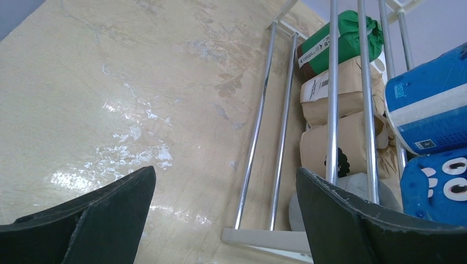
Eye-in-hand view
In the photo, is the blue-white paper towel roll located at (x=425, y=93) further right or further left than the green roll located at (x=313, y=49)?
Right
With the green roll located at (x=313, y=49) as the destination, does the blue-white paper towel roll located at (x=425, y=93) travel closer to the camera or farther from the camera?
Farther
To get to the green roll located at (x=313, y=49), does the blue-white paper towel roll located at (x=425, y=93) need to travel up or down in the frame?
Up
